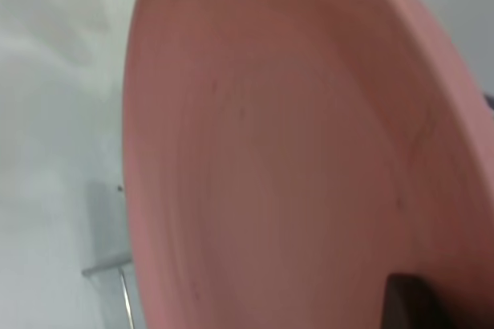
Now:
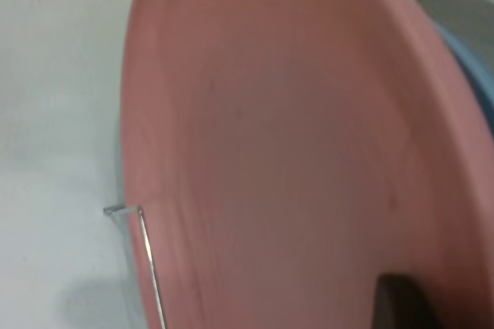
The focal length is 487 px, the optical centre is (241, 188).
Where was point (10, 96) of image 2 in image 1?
[9, 179]
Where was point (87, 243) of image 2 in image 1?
[68, 298]
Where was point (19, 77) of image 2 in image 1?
[16, 164]
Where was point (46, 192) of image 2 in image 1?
[36, 257]
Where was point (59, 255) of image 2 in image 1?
[45, 309]
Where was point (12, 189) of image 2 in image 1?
[8, 255]
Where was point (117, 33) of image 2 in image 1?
[96, 128]
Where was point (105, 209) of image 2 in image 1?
[84, 271]
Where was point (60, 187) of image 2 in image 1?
[47, 252]
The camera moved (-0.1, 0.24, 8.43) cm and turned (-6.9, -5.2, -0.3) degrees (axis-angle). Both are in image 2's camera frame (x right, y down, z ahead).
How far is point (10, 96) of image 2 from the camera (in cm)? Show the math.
In image 1: (9, 179)
Lens distortion: small
Corrected for the turn = (9, 179) rotated by (6.9, 5.2, 0.3) degrees = (59, 120)
Disparity in x = 59 - 10 = 49 px
Pixels from centre = 59 - 241 = -182 px
Depth = (focal length · move right - pixels from centre · move ahead) / disparity = (487 · (-0.1) - (-182) · 8.43) / 49 = (-48.7 - (-1534.26)) / 49 = 1485.56 / 49 = 30.3 cm
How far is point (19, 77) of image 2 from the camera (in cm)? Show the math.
In image 1: (16, 164)
Lens distortion: small
Corrected for the turn = (16, 164) rotated by (6.9, 5.2, 0.3) degrees = (65, 105)
Disparity in x = 65 - 19 = 46 px
Pixels from centre = 65 - 241 = -176 px
Depth = (focal length · move right - pixels from centre · move ahead) / disparity = (487 · (-0.1) - (-176) · 8.43) / 46 = (-48.7 - (-1483.68)) / 46 = 1434.98 / 46 = 31.2 cm
